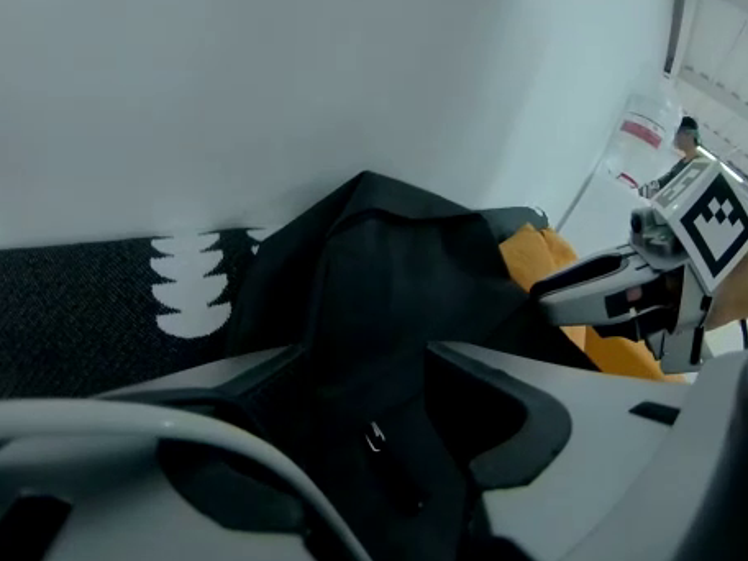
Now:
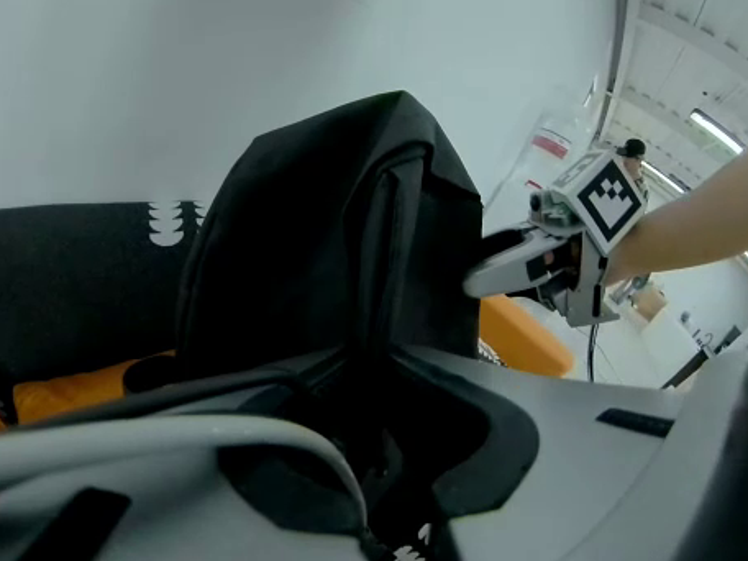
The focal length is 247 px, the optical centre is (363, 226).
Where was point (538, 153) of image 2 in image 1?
[630, 140]
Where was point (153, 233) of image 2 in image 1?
[166, 313]
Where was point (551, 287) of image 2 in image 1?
moved
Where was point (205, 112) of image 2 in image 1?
[275, 29]
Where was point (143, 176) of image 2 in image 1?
[136, 182]
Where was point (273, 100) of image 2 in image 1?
[408, 25]
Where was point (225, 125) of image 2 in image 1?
[316, 64]
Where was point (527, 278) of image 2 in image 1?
moved
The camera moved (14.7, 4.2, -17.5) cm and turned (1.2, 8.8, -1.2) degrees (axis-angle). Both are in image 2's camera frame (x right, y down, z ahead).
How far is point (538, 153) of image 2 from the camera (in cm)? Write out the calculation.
Same point in image 1: (630, 140)
Lens distortion: too large to triangulate
Depth by eye ≈ 107.1 cm
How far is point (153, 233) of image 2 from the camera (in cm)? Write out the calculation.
Same point in image 1: (166, 313)
Lens distortion: too large to triangulate
Depth by eye ≈ 27.3 cm
